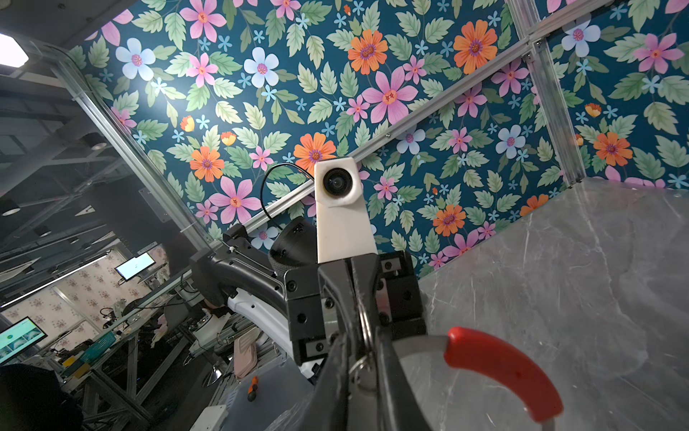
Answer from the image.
[request] Give me the range from the camera to the spot at pixel <491, 412>. (Unit: millimetres)
[reply] 370
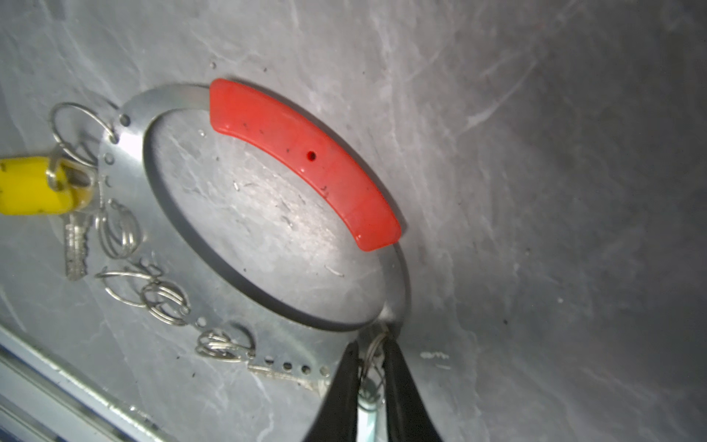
[request] Give me the range from the camera to the spot at pixel <103, 218>. (Unit: millimetres)
[reply] 103
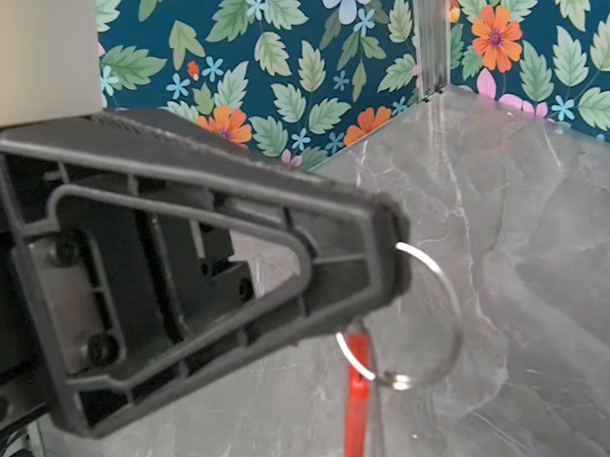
[request] Give me the range from the camera to the spot at pixel <488, 171>. (Unit: millimetres)
[reply] 653
